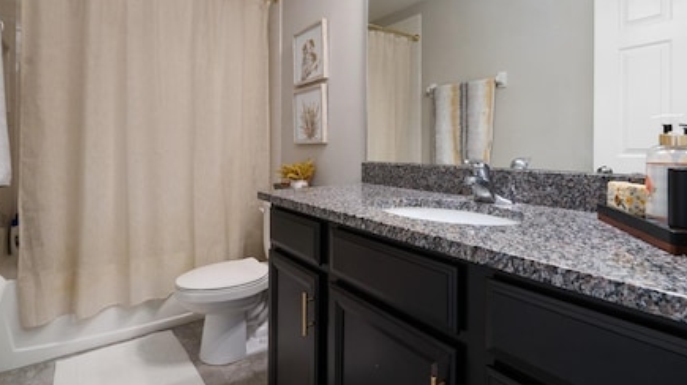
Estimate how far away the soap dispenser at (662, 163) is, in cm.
70.4
